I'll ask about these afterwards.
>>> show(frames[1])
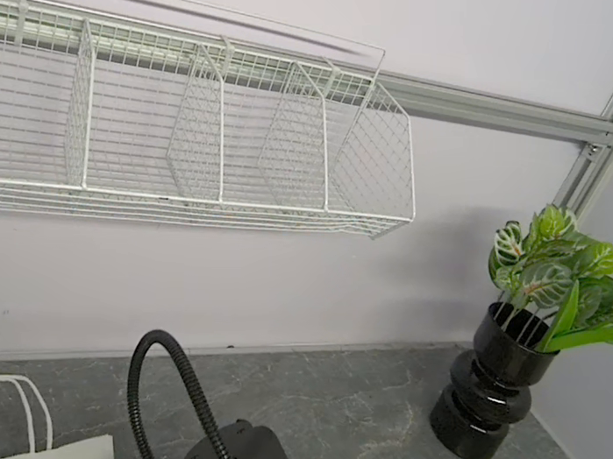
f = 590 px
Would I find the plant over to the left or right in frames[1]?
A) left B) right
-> B
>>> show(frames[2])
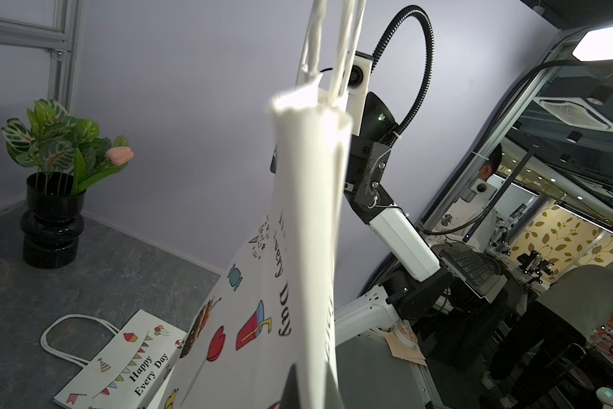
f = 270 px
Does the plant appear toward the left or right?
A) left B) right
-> A
